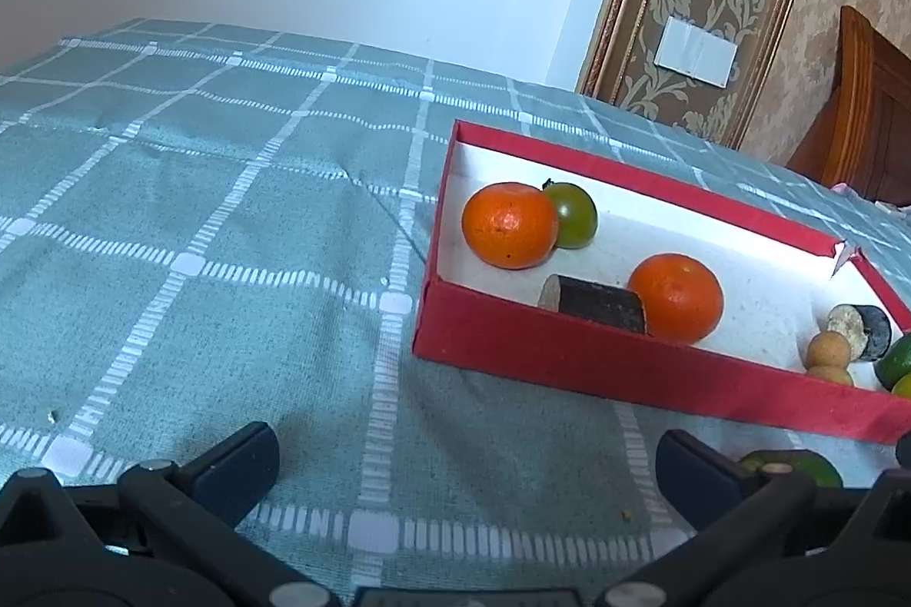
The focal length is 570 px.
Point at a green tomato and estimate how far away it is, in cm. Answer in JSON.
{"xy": [575, 208], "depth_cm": 29.0}
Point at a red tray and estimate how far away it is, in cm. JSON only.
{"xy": [481, 319], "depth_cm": 19.2}
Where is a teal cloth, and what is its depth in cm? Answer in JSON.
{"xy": [165, 236], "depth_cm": 22.6}
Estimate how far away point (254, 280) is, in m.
0.218
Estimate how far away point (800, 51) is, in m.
1.016
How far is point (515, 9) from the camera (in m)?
0.856
